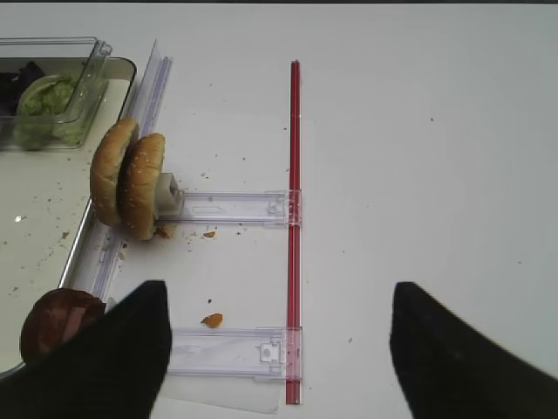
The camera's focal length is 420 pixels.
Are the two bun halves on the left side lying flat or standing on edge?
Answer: They are standing on edge, side by side.
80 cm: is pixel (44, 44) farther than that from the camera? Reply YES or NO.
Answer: NO
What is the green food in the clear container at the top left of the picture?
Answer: Leafy greens, like lettuce
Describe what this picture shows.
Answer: A white work surface with two bun halves beside a tray, a clear bin of greens, a shiny reddish-brown round item, clear plastic strips, a thin red bar, a few crumbs and two dark, blurry gripper fingers at the bottom.
